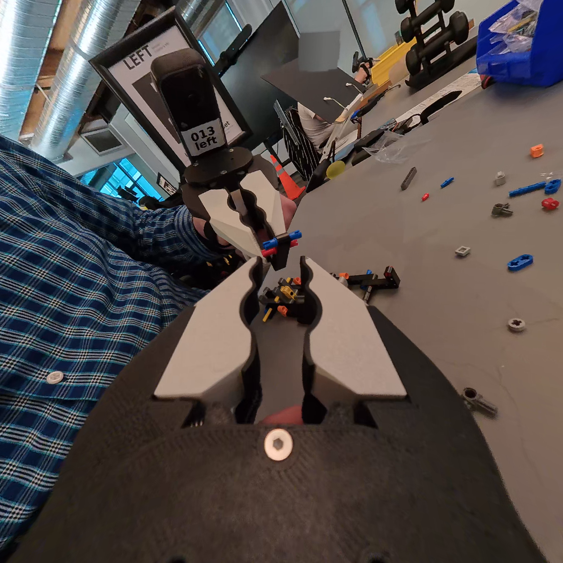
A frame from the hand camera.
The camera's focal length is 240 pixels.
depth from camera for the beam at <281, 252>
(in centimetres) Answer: 14.9 centimeters
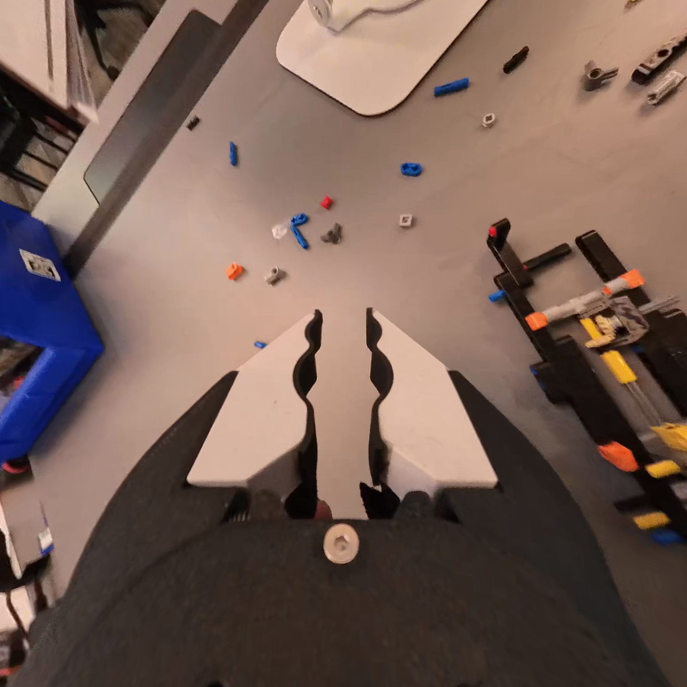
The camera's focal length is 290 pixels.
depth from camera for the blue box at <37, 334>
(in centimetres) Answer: 26.3 centimeters
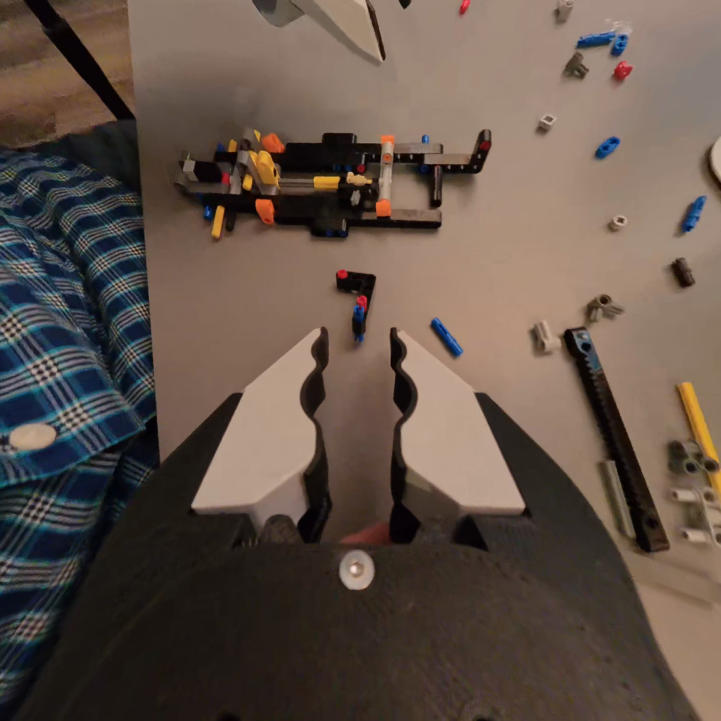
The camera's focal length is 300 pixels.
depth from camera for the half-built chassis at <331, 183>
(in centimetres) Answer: 19.1 centimeters
